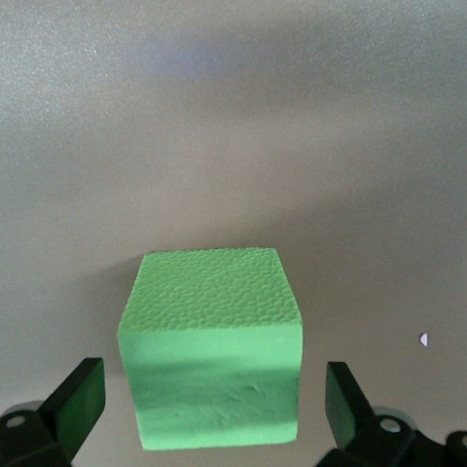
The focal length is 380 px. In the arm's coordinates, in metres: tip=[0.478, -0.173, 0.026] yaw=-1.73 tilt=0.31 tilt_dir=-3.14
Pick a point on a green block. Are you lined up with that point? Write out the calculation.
Green block: pixel (211, 333)
Where the gripper would land: (215, 380)
Offset right in the image ≈ 0.001 m
Offset up in the image ≈ 0.044 m
Image right, in the arm's axes = (cos(yaw), sin(yaw)) = (cos(-1.73), sin(-1.73)) = (-0.159, -0.987)
Image up, in the arm's axes = (-sin(yaw), cos(yaw)) = (0.987, -0.159)
Move = offset right · image right + offset up · image up = 0.001 · (-0.159, -0.987) + 0.044 · (0.987, -0.159) = (0.043, -0.008) m
Goal = tip + move = (0.478, -0.173) + (0.043, -0.008) = (0.521, -0.181) m
Distance to move = √(0.043² + (-0.008)²) = 0.044 m
Lined up (within 0.02 m)? 0.044 ≥ 0.02, so no
